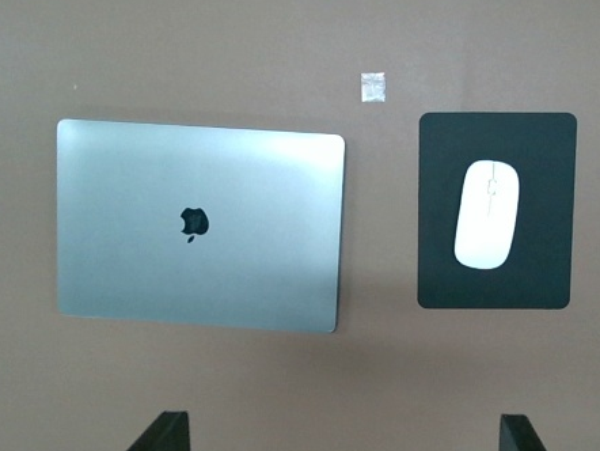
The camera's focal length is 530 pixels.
Prompt: Find the offset of the laptop from the fingertip point, expressed in the gripper frame.
Response: 0.188 m to the left, then 0.030 m up, then 0.394 m forward

Prompt: Before grasping the mouse, does the gripper need to go left? (Y/N)
Response: N

Prompt: how far forward along the gripper's axis is the mouse relative to the finger tips
Response: 0.395 m

